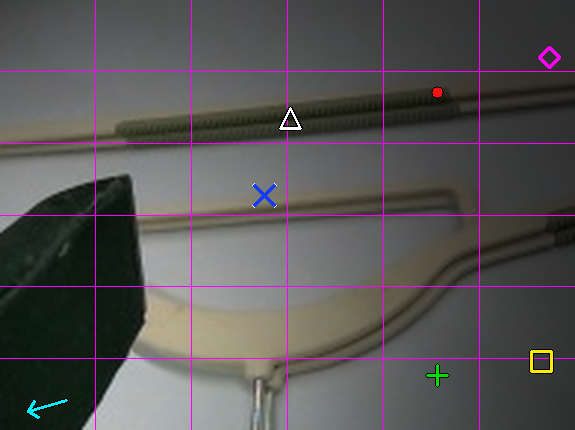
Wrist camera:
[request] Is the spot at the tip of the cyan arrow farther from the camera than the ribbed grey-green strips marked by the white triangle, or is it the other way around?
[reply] The ribbed grey-green strips marked by the white triangle.
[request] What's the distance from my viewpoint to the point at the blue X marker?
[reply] Approx. 0.259 metres.
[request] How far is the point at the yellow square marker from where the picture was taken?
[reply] Approx. 0.194 metres.
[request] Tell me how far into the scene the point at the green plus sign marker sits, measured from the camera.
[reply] Approx. 0.199 metres.
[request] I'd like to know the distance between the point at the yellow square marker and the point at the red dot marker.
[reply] Approx. 0.126 metres.
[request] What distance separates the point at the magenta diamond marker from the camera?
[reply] Approx. 0.284 metres.
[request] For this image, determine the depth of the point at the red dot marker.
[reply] Approx. 0.272 metres.
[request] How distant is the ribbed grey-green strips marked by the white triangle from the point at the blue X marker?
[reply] Approx. 0.045 metres.
